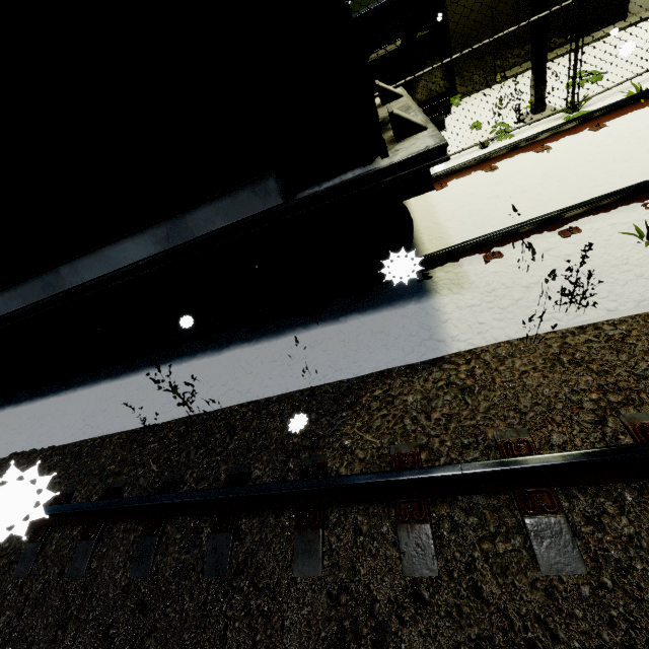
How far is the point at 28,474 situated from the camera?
86 cm

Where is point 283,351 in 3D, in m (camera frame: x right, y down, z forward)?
(-0.47, 0.31, 3.75)

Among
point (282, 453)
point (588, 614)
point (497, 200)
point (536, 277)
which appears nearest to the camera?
point (588, 614)

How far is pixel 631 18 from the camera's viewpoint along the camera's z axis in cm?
757

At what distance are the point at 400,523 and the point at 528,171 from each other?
15.2 feet

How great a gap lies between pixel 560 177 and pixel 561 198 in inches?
21.1

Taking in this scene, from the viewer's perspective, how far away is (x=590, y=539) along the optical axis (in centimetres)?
169

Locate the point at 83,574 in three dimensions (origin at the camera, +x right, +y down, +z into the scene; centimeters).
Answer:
(-201, 209, 271)

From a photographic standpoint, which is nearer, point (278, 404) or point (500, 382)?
point (500, 382)

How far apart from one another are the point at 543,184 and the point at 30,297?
6356mm

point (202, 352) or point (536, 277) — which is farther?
point (202, 352)

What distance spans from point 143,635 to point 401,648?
69.4 inches

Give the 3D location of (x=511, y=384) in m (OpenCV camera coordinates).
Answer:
(1.43, 0.46, 2.48)

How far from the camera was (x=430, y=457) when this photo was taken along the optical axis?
7.47 feet

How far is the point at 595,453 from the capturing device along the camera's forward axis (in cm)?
176

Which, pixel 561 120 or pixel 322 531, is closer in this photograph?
pixel 322 531

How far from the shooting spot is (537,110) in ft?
19.1

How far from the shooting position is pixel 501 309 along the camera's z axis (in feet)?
9.86

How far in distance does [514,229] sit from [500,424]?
2147mm

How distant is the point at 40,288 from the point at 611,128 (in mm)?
7464

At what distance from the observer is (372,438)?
2557 millimetres

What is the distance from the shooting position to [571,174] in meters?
3.95

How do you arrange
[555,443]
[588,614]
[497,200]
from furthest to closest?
[497,200]
[555,443]
[588,614]
